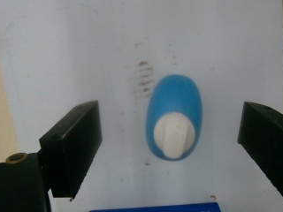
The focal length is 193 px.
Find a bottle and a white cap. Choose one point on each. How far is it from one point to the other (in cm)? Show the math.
Bottle: pixel (173, 115), depth ≈ 15.3 cm
White cap: pixel (174, 134), depth ≈ 14.3 cm
Gap in the image plane ≈ 1.4 cm
Depth gap = 15.3 - 14.3 = 1.0 cm
Straight-line distance = √(gap in the image plane² + depth gap²) = √(1.4² + 1.0²) = 1.7 cm
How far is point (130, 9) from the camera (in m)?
0.324
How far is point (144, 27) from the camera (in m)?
0.325
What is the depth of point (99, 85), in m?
0.342
